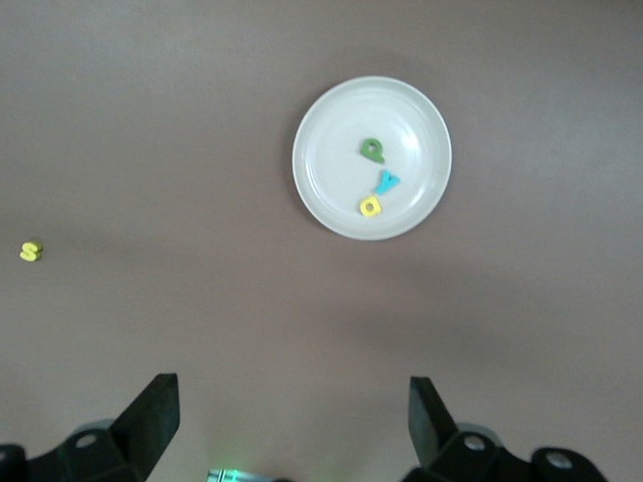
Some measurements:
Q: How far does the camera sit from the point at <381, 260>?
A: 54.4 cm.
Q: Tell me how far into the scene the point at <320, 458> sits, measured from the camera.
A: 62.3 cm.
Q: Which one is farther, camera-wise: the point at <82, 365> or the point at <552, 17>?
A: The point at <82, 365>.
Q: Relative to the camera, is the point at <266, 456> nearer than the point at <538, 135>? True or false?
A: False.
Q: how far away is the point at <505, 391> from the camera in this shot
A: 60.1 cm.
